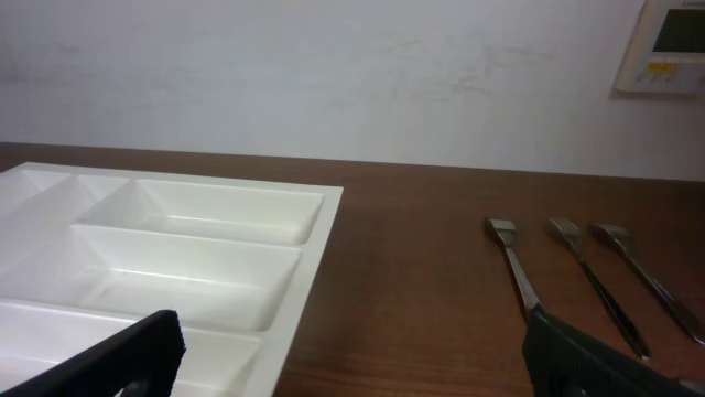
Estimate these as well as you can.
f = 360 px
### The wall panel at (x=672, y=45) is how far from the camera, in mm?
531 millimeters

### From where this photo was taken, how far away is pixel (x=139, y=261), in mm?
361 millimeters

### Pick the nearer of the container at (x=314, y=259) and pixel (x=587, y=355).
Pixel (x=587, y=355)

### how far away is pixel (x=18, y=138) from the camera in this shot
Use mm.
691 millimeters

### Which has the larger depth value, pixel (x=400, y=95) or pixel (x=370, y=330)?
Pixel (x=400, y=95)

### Given pixel (x=171, y=122) and pixel (x=118, y=263), return the one closer to the camera.
Pixel (x=118, y=263)

### How far is pixel (x=400, y=95) located from the container at (x=314, y=259), in mm?
379 millimeters

